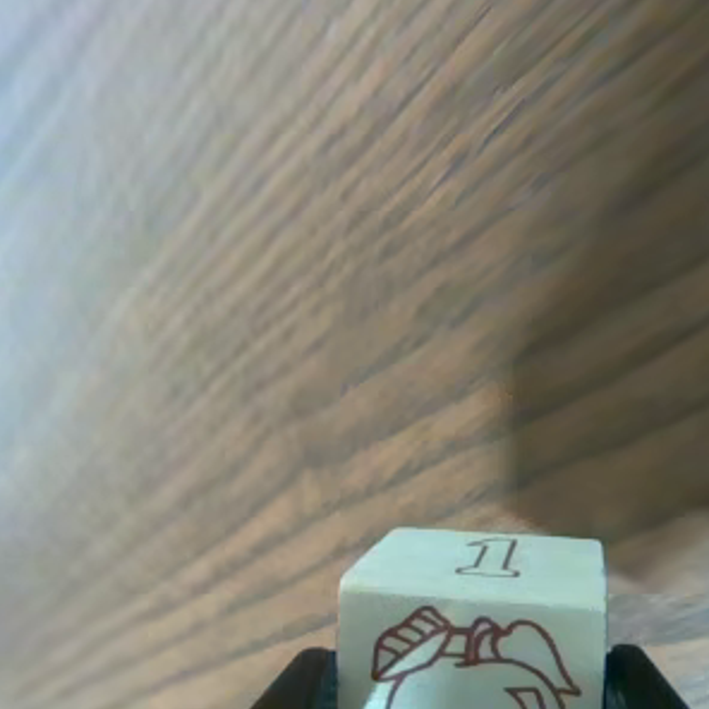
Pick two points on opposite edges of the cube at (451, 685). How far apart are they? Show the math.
Real span ≈ 2.9 cm
Opposite edges: (338, 685), (602, 685)
Apparent span = 602 - 338 = 264 px
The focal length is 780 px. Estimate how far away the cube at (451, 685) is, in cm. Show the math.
Distance from the camera = focal length · real span / apparent span = 780 · 2.9 / 264 = 8.6 cm
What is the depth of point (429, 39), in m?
0.138
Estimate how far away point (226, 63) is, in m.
0.170
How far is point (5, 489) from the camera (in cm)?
26.9
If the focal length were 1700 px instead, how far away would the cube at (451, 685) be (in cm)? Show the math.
Distance from the camera = focal length · real span / apparent span = 1700 · 2.9 / 264 = 18.7 cm
